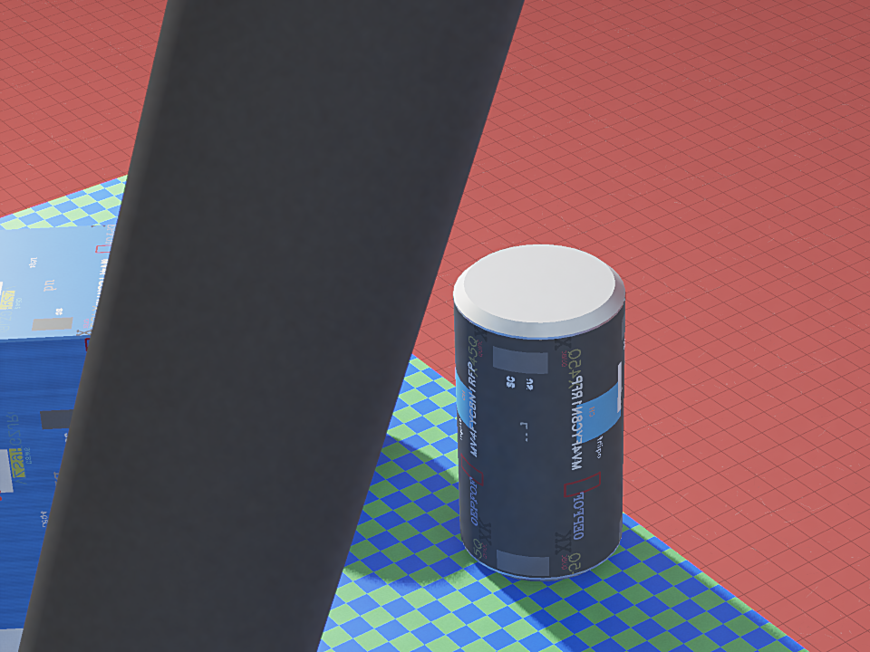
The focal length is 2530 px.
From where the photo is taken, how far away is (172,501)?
512 mm

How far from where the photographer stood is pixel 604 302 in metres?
0.95

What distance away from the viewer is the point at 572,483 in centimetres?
98.1

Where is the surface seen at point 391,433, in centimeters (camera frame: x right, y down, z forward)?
(-1.9, 4.7, 110.1)

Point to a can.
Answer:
[540, 410]

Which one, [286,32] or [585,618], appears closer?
[286,32]

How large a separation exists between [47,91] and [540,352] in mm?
2147

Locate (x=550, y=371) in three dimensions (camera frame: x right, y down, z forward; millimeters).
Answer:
(43, 17, 951)

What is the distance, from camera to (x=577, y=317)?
94.7 cm

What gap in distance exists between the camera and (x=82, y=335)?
2.596ft

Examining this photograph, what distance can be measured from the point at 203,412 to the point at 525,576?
51.8cm

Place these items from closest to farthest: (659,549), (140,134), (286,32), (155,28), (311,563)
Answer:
1. (286,32)
2. (140,134)
3. (311,563)
4. (659,549)
5. (155,28)

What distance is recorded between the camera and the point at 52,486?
82.0 centimetres

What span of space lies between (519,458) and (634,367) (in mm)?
1505

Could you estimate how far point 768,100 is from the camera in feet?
9.66

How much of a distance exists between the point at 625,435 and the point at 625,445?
0.02 m

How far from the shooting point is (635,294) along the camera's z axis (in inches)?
101.77

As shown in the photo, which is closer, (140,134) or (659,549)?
(140,134)
